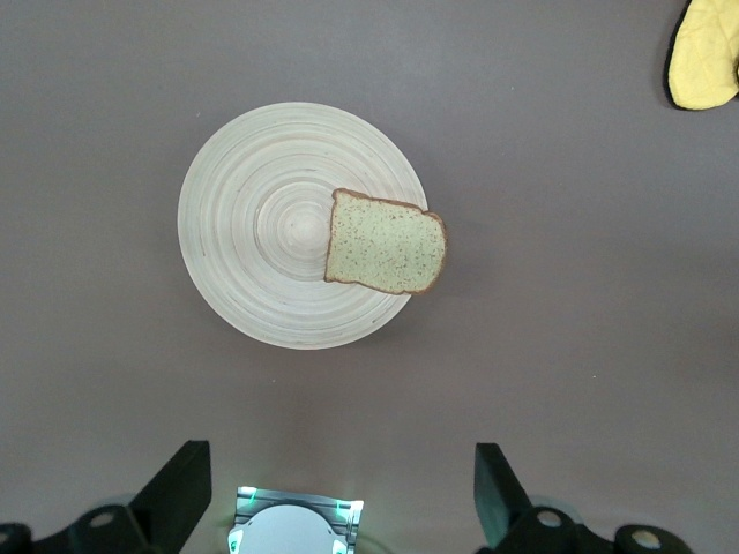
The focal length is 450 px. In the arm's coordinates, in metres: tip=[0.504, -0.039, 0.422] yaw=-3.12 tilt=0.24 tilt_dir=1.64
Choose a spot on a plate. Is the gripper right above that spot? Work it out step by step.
Plate: pixel (260, 184)
Where the gripper would land: (359, 228)
Offset right in the picture ≈ -0.118 m
Offset up in the picture ≈ 0.054 m
Picture right, in the arm's axes = (cos(yaw), sin(yaw)) = (cos(-3.12), sin(-3.12)) = (-1.000, -0.022)
Picture up, in the arm's axes = (-sin(yaw), cos(yaw)) = (0.022, -1.000)
Move = offset right × picture right + offset up × picture up = -0.118 × (-1.000, -0.022) + 0.054 × (0.022, -1.000) = (0.119, -0.051) m
Goal = tip + move = (0.504, -0.039) + (0.119, -0.051) = (0.623, -0.090) m
Distance to move = √(0.119² + (-0.051)²) = 0.129 m
Lined up (within 0.02 m)? 0.129 ≥ 0.02, so no
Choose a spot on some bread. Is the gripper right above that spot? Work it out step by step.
Bread: pixel (388, 242)
Where the gripper would land: (359, 228)
Offset right in the picture ≈ 0.034 m
Offset up in the picture ≈ -0.015 m
Picture right, in the arm's axes = (cos(yaw), sin(yaw)) = (cos(-3.12), sin(-3.12)) = (-1.000, -0.022)
Picture up, in the arm's axes = (-sin(yaw), cos(yaw)) = (0.022, -1.000)
Move = offset right × picture right + offset up × picture up = 0.034 × (-1.000, -0.022) + (-0.015) × (0.022, -1.000) = (-0.034, 0.014) m
Goal = tip + move = (0.504, -0.039) + (-0.034, 0.014) = (0.470, -0.025) m
Distance to move = √((-0.034)² + 0.014²) = 0.037 m
Lined up (within 0.02 m)? 0.037 ≥ 0.02, so no
